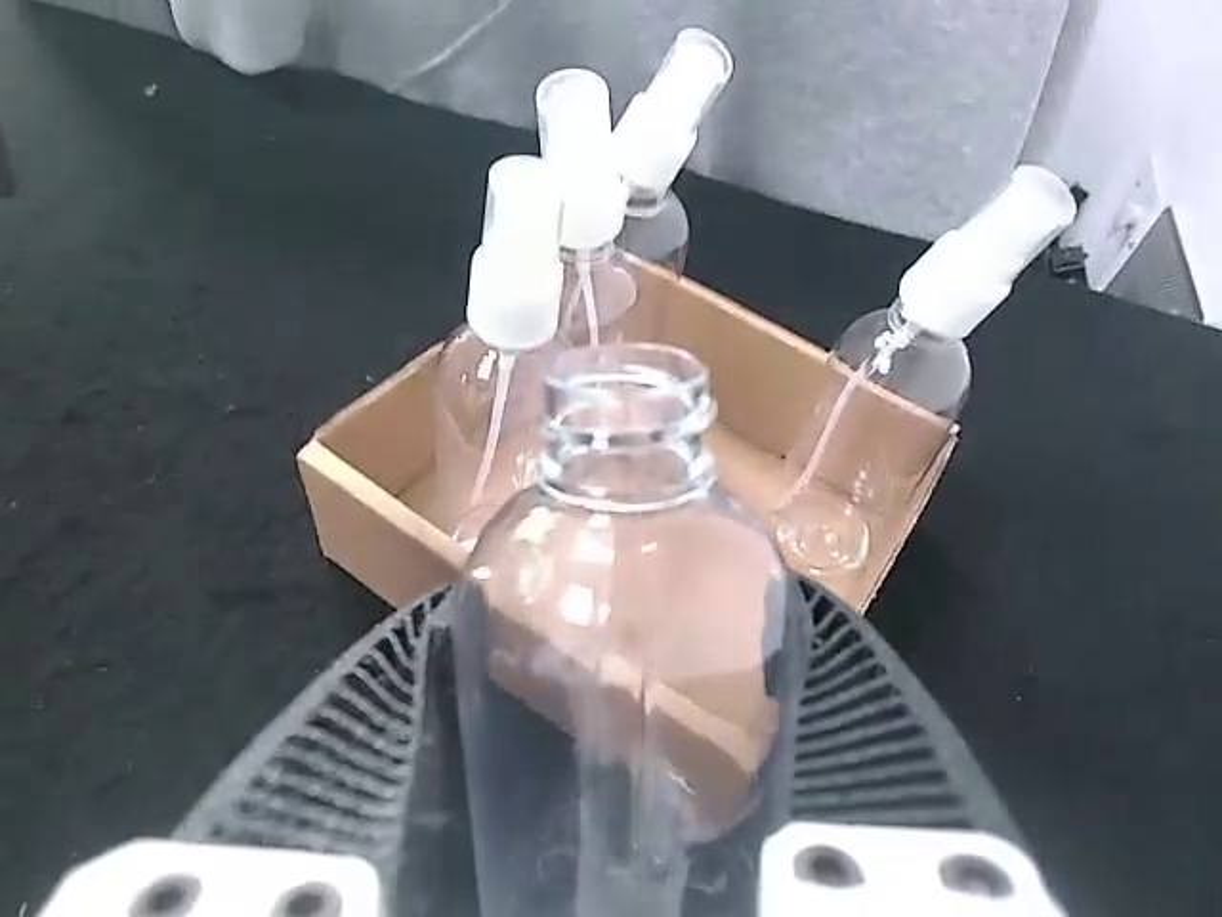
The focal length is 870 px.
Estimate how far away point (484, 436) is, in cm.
23.4
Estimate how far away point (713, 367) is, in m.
0.320
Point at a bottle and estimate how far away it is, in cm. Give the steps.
Pixel: (905, 348)
Edges: (850, 325), (965, 397)
Size in the image = √((965 − 850)² + (397 − 325)²) = 136 px
Physical size ≈ 3.8 cm
Distance = focal length × physical size ÷ size in the image = 870 × 3.8 ÷ 136 = 24.3 cm
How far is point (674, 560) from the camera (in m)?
0.100
